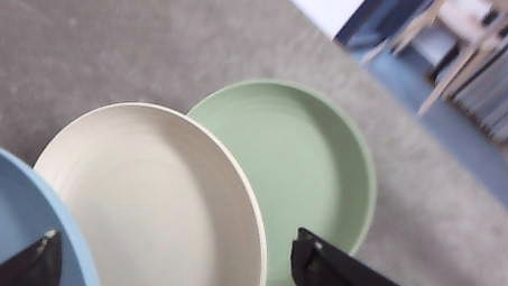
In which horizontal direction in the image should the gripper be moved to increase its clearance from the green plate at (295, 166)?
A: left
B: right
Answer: A
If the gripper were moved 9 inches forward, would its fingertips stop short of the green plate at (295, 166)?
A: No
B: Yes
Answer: B
